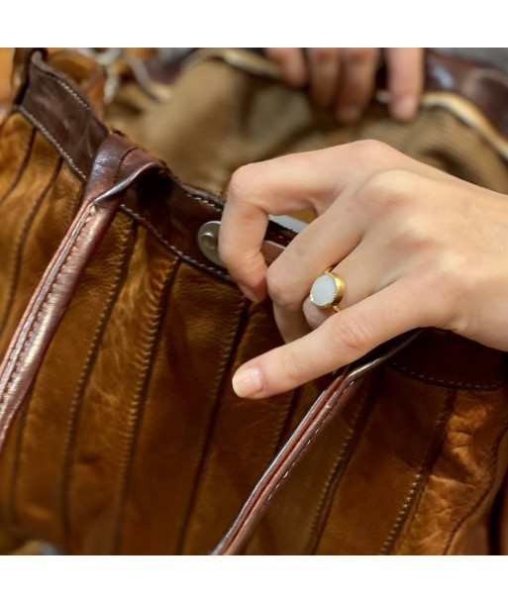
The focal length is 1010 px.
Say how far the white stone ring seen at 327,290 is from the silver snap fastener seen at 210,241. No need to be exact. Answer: 6 cm
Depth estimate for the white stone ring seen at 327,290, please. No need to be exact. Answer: 36 cm
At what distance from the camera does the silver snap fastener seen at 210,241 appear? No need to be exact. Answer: 39 cm
